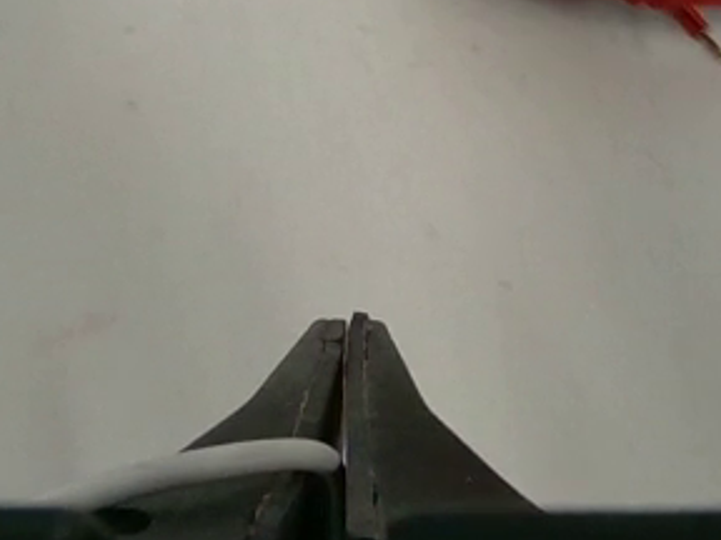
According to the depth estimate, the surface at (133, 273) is 34.6 cm from the camera.
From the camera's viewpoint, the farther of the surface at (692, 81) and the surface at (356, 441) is the surface at (692, 81).
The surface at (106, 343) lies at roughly 33.8 cm from the camera.
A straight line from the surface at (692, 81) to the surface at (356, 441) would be 29.9 cm long.
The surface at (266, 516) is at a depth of 7.7 cm.
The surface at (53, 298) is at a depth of 34.5 cm.
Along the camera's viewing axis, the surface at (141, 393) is 33.1 cm out.
